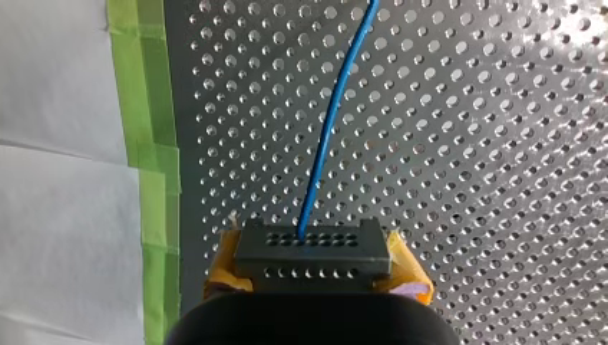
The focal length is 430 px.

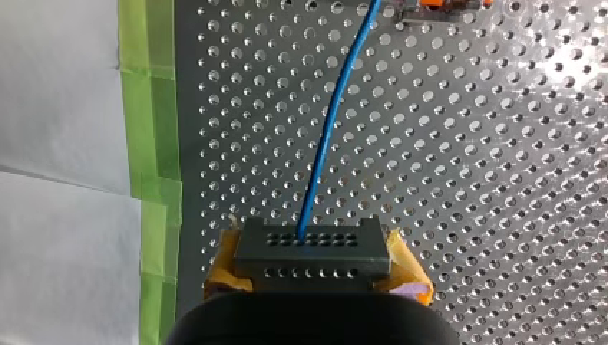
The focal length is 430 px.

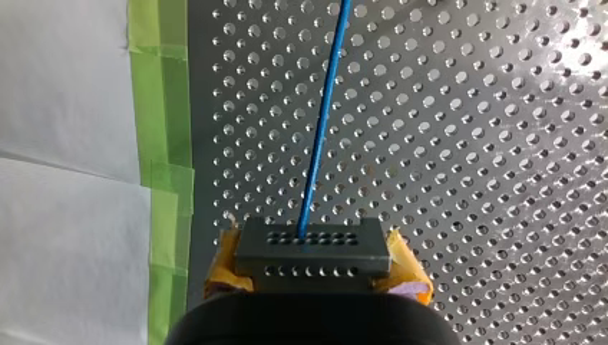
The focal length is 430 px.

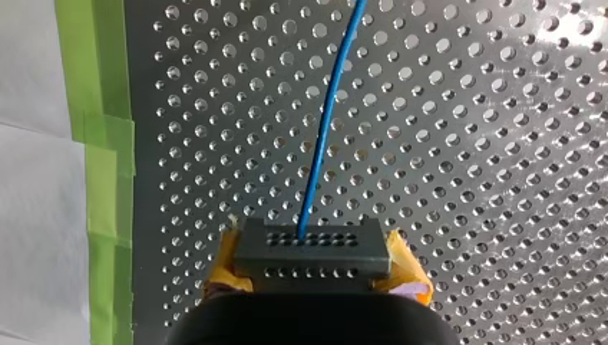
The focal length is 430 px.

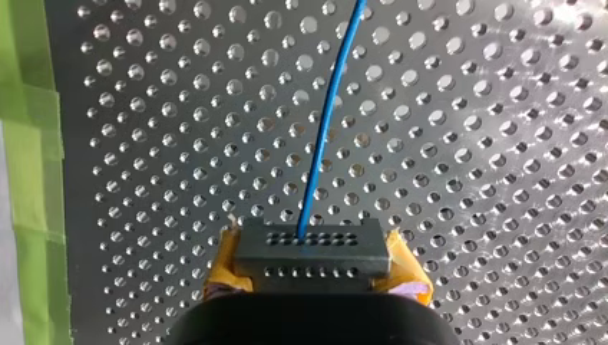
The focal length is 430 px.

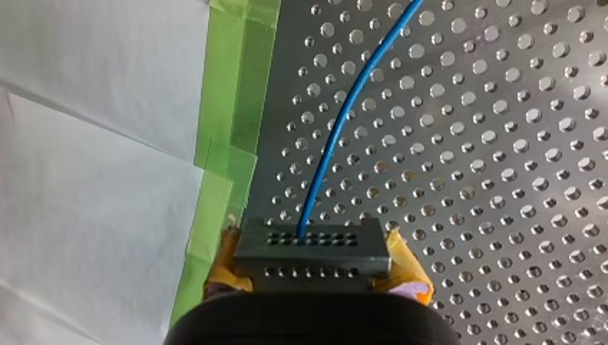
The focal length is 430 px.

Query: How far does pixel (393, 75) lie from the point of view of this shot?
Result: 0.28 meters
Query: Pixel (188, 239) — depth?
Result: 0.37 meters
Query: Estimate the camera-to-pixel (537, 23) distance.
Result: 0.25 meters
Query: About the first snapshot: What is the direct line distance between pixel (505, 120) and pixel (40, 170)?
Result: 0.43 meters
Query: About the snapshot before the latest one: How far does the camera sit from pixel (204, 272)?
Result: 0.32 meters
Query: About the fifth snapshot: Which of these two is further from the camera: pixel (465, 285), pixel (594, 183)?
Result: pixel (465, 285)
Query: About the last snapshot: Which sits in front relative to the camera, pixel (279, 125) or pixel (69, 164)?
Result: pixel (279, 125)
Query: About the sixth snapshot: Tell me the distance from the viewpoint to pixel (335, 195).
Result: 0.32 meters
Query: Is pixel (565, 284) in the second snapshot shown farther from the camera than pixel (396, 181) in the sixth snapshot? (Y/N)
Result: Y
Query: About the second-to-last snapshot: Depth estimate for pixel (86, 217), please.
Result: 0.31 meters
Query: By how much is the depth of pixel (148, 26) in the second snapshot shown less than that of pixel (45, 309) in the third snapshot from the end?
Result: 0.06 meters
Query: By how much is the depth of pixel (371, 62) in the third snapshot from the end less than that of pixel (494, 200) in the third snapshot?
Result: 0.06 meters
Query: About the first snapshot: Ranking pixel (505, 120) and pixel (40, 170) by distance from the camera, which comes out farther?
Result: pixel (40, 170)
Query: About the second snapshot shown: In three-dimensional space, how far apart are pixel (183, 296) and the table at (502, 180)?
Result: 0.33 meters
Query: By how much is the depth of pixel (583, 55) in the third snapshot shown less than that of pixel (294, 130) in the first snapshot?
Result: 0.07 meters
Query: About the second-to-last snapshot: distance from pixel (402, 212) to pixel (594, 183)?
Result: 0.11 meters
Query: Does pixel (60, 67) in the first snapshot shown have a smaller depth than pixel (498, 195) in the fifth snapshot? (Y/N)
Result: N
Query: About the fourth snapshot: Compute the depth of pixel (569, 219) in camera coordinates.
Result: 0.31 meters
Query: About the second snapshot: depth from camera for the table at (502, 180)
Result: 0.36 meters
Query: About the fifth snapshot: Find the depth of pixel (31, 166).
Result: 0.29 meters
